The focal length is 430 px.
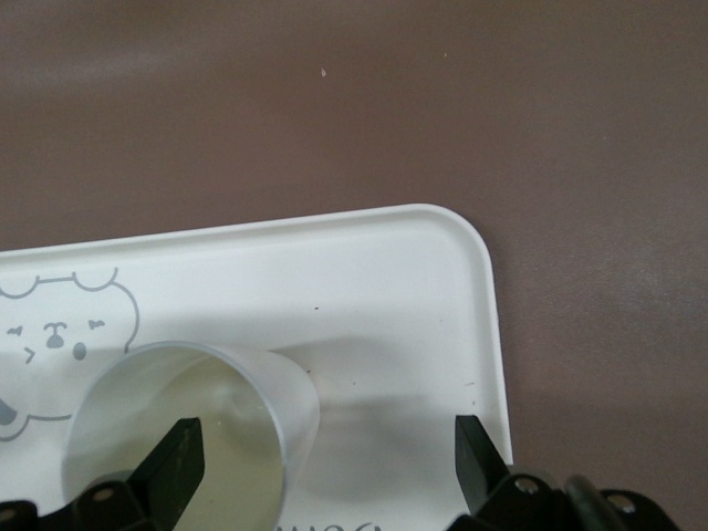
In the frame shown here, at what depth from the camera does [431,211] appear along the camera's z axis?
0.661ft

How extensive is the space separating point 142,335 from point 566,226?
0.225 m

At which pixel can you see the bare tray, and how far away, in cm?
[387, 288], 21.0 cm

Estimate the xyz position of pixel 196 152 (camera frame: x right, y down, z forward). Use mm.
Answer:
(-90, -65, 239)

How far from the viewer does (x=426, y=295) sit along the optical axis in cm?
20.7

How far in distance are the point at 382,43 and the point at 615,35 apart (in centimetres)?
11.6

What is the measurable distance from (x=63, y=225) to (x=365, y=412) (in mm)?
203

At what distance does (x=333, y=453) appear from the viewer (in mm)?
206

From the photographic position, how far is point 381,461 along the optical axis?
7.94 inches

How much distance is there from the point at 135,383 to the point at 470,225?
15.4cm

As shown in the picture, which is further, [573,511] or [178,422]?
[178,422]

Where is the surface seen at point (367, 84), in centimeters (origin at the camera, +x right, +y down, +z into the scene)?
(0.6, -9.7, 22.7)

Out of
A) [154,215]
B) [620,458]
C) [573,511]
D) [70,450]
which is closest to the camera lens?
[573,511]

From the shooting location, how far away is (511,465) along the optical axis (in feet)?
0.629

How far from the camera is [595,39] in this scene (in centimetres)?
21.1

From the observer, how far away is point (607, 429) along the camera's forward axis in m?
0.190

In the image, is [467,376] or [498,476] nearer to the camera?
[498,476]

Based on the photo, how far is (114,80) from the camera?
253 mm
